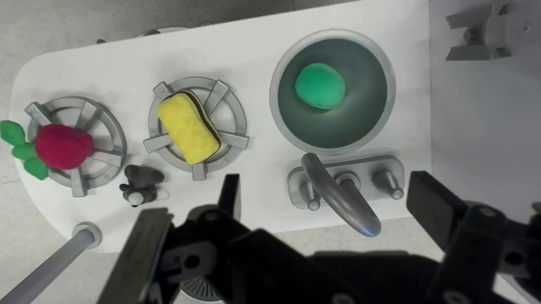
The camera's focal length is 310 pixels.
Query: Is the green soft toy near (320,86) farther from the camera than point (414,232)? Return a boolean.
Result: false
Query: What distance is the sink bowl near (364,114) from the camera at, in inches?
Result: 16.4in
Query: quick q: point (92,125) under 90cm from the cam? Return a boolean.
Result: true
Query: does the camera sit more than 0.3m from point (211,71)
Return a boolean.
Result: true
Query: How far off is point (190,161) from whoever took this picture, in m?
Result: 0.378m
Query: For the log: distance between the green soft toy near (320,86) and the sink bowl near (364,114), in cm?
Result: 6.9cm
